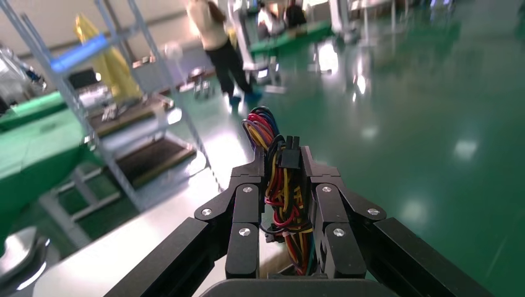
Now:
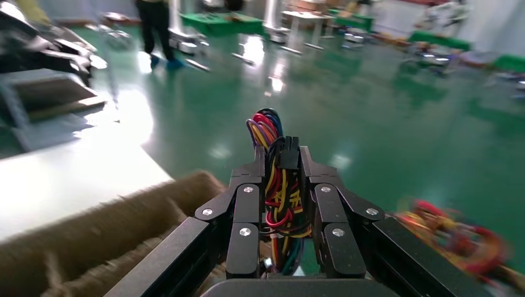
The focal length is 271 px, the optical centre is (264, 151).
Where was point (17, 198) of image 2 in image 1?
[112, 280]
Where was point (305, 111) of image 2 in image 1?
[406, 101]
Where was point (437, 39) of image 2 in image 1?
out of view
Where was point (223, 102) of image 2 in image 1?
[308, 119]
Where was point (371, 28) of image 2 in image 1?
out of view
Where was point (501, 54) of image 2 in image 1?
out of view
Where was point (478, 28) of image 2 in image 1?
out of view
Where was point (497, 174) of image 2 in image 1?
out of view
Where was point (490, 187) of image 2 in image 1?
out of view
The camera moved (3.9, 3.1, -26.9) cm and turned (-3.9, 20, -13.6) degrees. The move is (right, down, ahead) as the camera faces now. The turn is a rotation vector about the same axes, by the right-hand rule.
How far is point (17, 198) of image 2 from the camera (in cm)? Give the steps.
In image 1: (112, 280)
Lens distortion: small
Without the rotation = (112, 280) rotated by (3.9, -20, 13.6) degrees = (-79, 234)
Shift in x = -79 - 17 = -96 px
Pixels from centre = -79 - 264 = -343 px
Depth = (focal length × move right - pixels from centre × move ahead) / shift = (271 × 3.9 - (-343) × (-26.9)) / (-96) = (1056.9 - 9226.7) / (-96) = -8169.8 / (-96) = 85.1 cm
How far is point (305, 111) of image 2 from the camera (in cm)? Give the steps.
In image 1: (406, 101)
Lens distortion: small
Without the rotation = (406, 101) rotated by (3.9, -20, 13.6) degrees = (311, 109)
Shift in x = 311 - 305 = 6 px, too small to triangulate
Depth ≈ 337.1 cm
